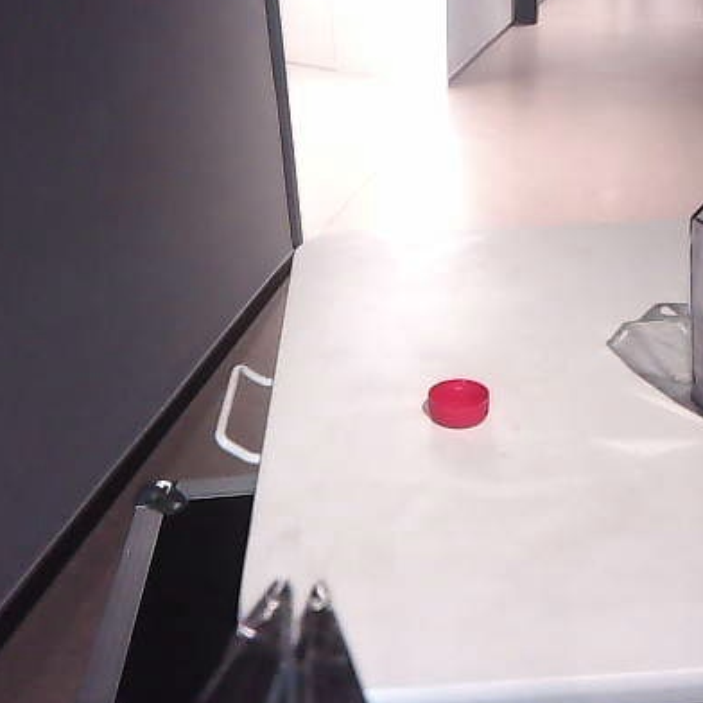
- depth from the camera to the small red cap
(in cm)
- 43.5 centimeters
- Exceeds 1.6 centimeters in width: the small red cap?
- Yes
